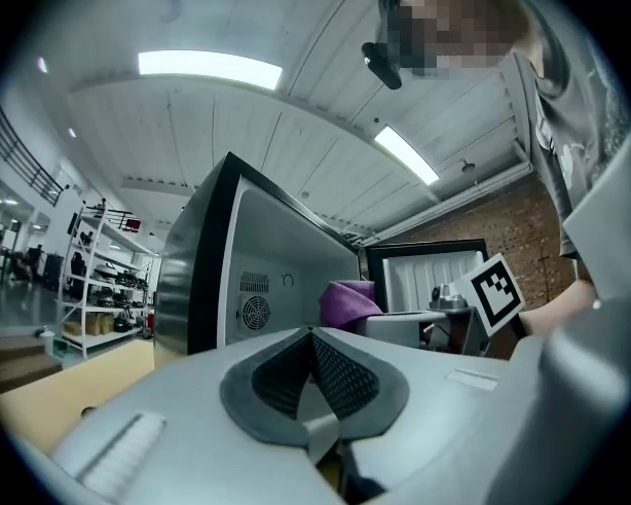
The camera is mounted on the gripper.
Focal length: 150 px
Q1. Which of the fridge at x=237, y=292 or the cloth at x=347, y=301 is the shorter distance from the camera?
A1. cloth

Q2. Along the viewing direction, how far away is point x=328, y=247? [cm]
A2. 34.3

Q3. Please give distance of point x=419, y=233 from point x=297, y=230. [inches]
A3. 130.9

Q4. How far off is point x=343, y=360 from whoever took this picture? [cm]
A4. 7.2

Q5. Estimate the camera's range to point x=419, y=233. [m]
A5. 2.792

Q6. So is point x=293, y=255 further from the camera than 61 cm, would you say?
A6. No.

